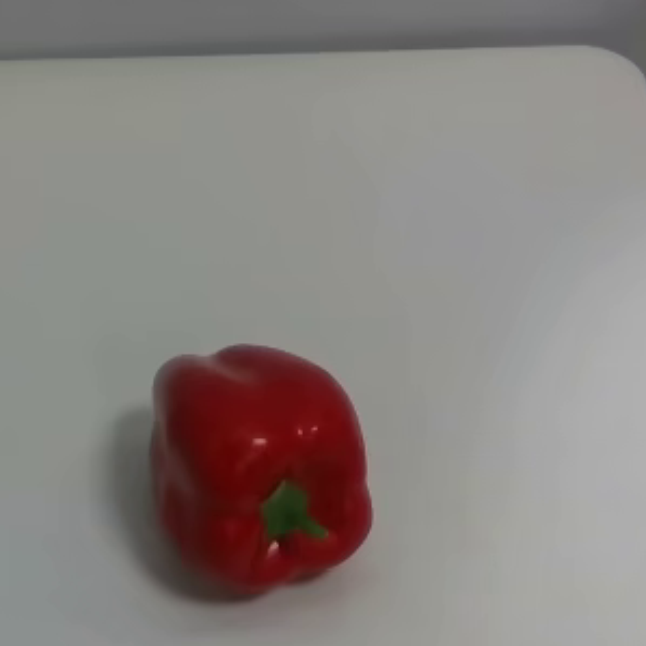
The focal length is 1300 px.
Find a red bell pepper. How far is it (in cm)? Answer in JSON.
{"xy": [260, 489], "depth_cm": 43.5}
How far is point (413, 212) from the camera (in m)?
0.604
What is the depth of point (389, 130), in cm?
64.4
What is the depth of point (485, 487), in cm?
49.7
